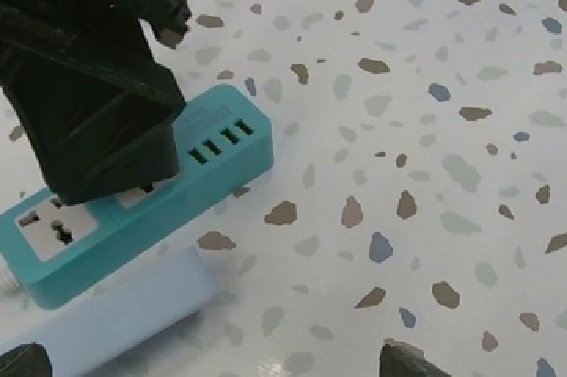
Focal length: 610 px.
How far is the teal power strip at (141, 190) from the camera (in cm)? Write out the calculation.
Physical size ≈ 15.7 cm
Endpoints: (11, 271), (264, 116)
Size in pixels = √((264 - 11)² + (271 - 116)²) = 297 px
Depth = focal length · physical size / size in pixels = 610 · 15.7 / 297 = 32.2 cm
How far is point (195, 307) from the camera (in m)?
0.277
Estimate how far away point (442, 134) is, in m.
0.365
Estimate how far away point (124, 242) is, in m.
0.321
